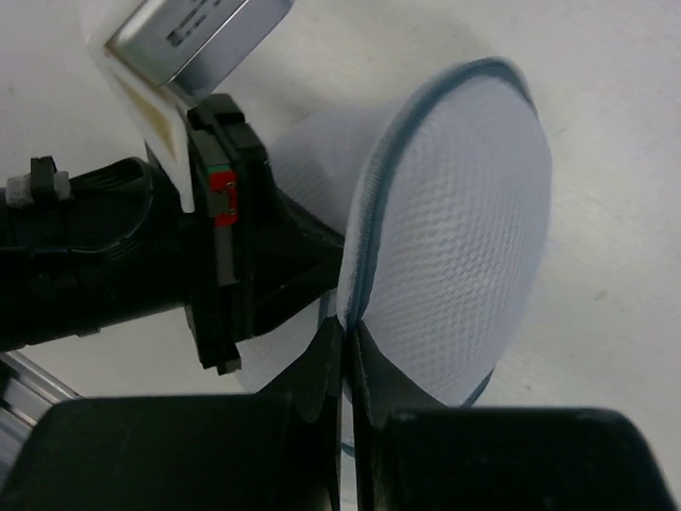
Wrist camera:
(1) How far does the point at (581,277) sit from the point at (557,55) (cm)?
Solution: ~11.7 cm
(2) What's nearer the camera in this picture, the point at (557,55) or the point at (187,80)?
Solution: the point at (187,80)
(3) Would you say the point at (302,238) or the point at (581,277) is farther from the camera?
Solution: the point at (581,277)
